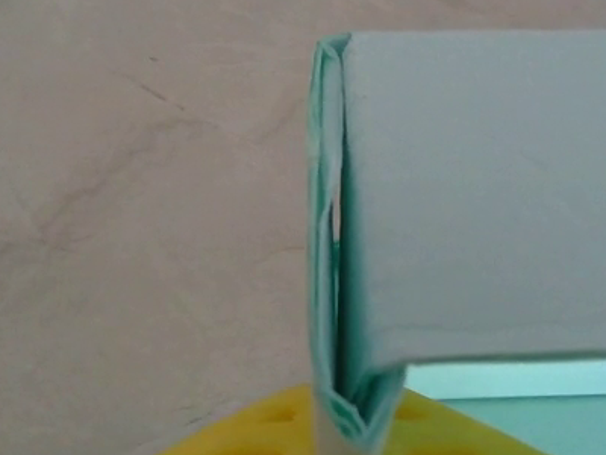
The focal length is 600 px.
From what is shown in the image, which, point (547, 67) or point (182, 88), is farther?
point (182, 88)

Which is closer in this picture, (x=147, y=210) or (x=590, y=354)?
(x=590, y=354)

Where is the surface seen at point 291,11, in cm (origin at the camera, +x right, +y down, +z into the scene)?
(-0.5, -9.9, 26.7)

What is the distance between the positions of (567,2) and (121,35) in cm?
30.8

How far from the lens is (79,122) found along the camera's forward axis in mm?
204

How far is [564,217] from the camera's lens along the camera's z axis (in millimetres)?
51

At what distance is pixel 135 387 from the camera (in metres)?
0.18

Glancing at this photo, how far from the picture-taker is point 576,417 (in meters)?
0.13

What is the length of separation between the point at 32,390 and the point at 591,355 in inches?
6.35

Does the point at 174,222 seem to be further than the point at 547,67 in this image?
Yes

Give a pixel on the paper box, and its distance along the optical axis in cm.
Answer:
(574, 191), 5.2 cm

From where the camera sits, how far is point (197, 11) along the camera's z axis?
9.60 inches

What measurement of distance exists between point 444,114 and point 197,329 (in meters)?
0.15

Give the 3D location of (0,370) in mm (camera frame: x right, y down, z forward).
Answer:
(-82, 39, 168)

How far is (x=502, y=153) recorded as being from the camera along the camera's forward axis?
0.179 feet

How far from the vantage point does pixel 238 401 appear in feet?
0.63

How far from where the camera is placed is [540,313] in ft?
0.15

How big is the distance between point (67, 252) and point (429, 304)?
0.16 m
